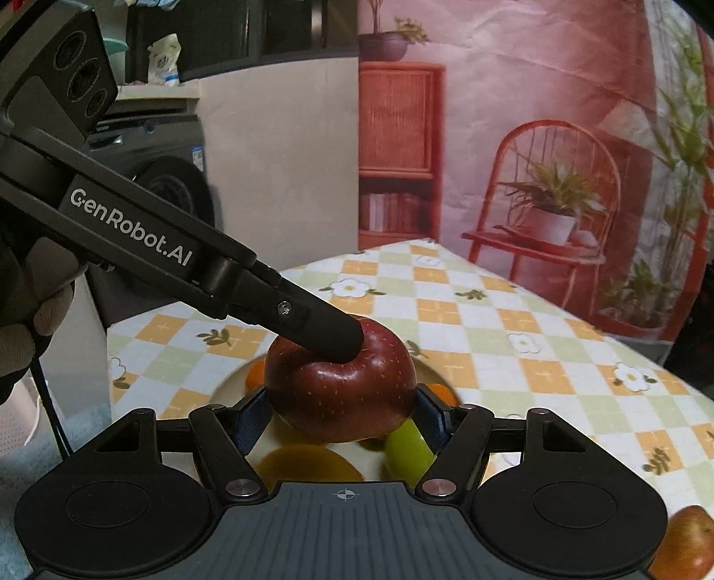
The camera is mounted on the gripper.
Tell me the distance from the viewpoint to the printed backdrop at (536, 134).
Roughly 64 cm from the viewpoint.

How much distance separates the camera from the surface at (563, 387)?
28 cm.

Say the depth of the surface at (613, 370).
Looks like 30 cm.

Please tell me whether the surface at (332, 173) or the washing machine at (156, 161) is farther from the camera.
The surface at (332, 173) is more distant.

